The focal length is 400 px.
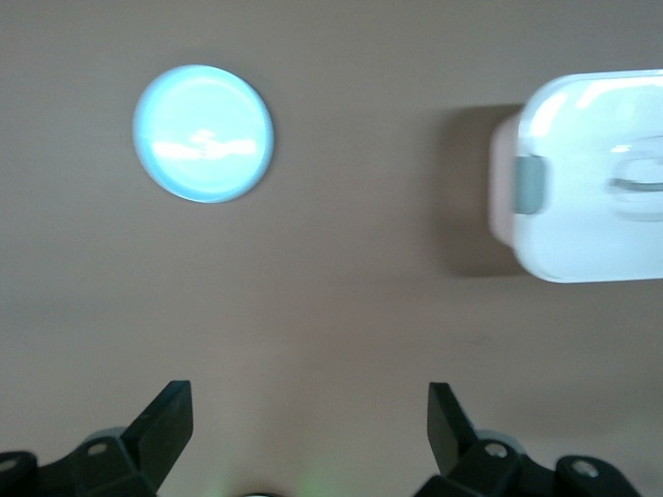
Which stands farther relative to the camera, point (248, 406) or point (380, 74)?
point (248, 406)

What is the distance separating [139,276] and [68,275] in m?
0.107

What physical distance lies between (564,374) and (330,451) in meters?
0.415

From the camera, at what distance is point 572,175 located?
1.487 feet

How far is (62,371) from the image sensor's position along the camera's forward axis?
63.6 cm

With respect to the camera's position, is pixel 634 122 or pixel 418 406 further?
pixel 418 406

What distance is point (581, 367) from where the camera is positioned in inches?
26.34

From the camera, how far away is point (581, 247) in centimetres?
47.1

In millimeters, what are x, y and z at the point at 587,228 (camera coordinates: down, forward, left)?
(-29, 466, -296)

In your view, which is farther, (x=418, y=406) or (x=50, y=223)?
(x=418, y=406)

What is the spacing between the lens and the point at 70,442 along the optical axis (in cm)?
66.0

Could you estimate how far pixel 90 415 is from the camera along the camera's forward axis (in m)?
0.652

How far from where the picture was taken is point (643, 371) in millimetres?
675

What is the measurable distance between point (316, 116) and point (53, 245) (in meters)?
0.439

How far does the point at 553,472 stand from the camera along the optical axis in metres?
0.102

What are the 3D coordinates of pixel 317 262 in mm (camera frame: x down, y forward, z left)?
(15, 619, 27)

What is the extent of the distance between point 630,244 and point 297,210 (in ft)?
1.413
